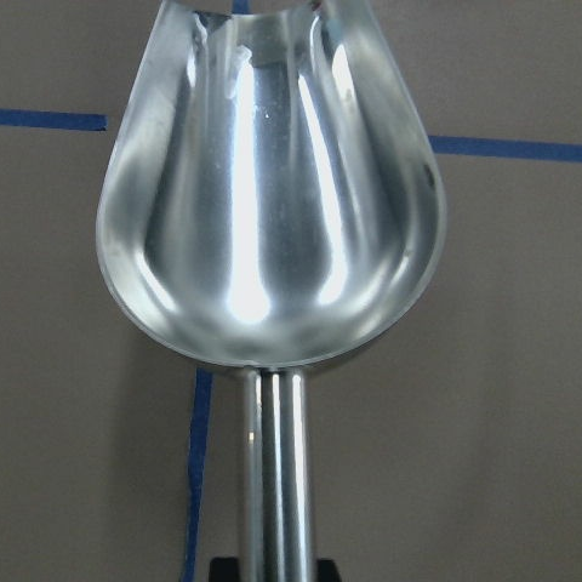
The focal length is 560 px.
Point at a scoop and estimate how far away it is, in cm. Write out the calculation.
Position in the image: (270, 212)
Edge pixels: (97, 224), (396, 319)
Span in pixels = sqrt((396 - 97)^2 + (319 - 224)^2) = 314 px
True span: about 10.2 cm
Depth = focal length * true span / span in pixels = 560 * 10.2 / 314 = 18.2 cm
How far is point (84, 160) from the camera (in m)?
0.327
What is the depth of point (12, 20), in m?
0.335
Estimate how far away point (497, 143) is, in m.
0.312
